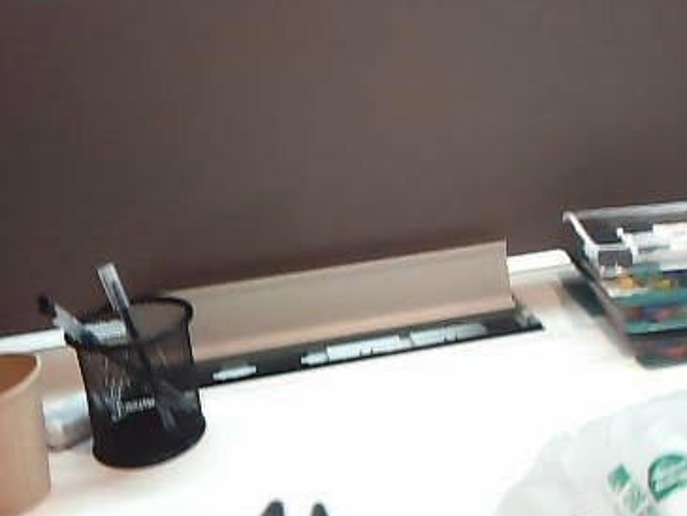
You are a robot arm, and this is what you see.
Tell me which of the spot at x=401, y=157 and the spot at x=407, y=513 sits nearer to the lens.
the spot at x=407, y=513
For this image, determine the depth of the spot at x=590, y=266.
76.2 centimetres
Estimate the camera's range to the spot at x=593, y=0.
79.3 centimetres
What distance is the spot at x=456, y=225 from the camera at?
85.6 centimetres
How much distance separates the camera from the spot at x=113, y=81?
75.6 centimetres
Range to the spot at x=96, y=98?
75.9 centimetres
